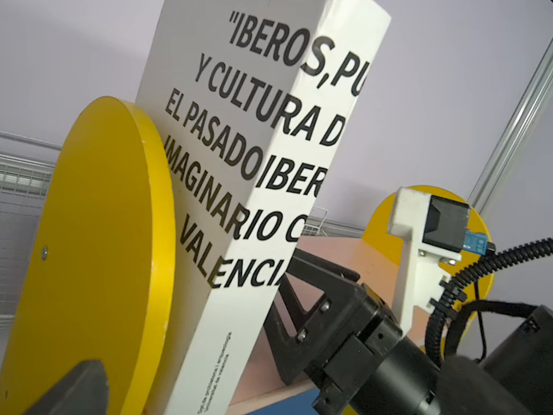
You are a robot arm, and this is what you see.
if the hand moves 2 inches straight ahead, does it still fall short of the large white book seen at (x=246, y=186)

yes

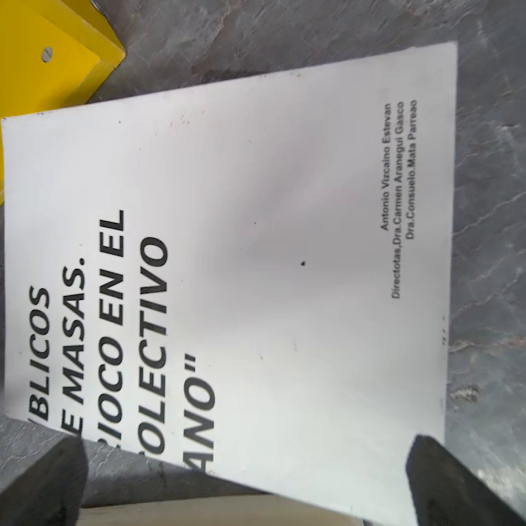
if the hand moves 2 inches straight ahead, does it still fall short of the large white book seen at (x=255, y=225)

yes

